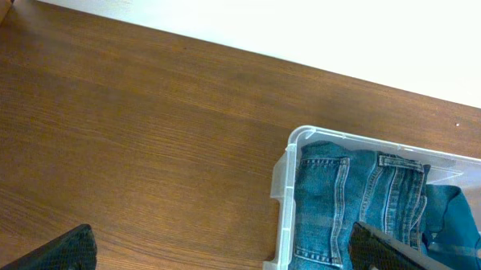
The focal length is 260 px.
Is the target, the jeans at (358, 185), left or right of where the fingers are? I'd say right.
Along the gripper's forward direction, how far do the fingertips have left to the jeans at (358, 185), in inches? 8.8 in forward.
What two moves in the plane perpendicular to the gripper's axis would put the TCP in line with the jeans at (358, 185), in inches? Move 7.2 in right and 5.2 in down.
